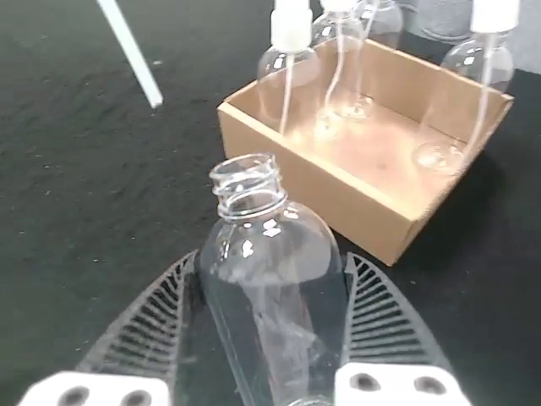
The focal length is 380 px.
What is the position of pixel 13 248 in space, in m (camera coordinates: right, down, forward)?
(-0.169, 0.033, 0.258)

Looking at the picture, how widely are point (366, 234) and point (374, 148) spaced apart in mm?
104

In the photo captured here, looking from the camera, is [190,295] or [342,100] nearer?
[190,295]

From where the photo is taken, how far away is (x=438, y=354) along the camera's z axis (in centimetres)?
8.4

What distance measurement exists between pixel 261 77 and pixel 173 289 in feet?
0.550

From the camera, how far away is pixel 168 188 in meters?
0.287

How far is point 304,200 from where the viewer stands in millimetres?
266

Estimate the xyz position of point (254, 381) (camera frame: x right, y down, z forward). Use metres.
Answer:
(-0.003, 0.057, 0.121)

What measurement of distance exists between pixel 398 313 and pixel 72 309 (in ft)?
0.674

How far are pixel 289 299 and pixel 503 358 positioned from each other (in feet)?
0.566

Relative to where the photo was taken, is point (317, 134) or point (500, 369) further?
point (317, 134)

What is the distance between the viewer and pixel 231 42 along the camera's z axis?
1.367 feet

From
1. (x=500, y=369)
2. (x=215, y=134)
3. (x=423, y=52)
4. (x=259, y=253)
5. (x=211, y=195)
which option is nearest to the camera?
(x=259, y=253)

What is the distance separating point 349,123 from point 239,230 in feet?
0.818

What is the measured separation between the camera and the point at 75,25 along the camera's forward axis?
1.438 feet

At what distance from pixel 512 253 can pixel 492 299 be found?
0.134ft

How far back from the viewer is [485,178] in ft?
0.976

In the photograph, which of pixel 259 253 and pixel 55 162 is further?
pixel 55 162

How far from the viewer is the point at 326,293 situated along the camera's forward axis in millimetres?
114

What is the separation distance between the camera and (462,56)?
0.796 ft

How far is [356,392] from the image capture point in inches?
2.98

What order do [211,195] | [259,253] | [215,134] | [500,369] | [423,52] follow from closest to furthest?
[259,253] < [500,369] < [211,195] < [215,134] < [423,52]

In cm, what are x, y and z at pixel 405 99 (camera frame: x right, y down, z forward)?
(12.1, -8.7, 33.4)
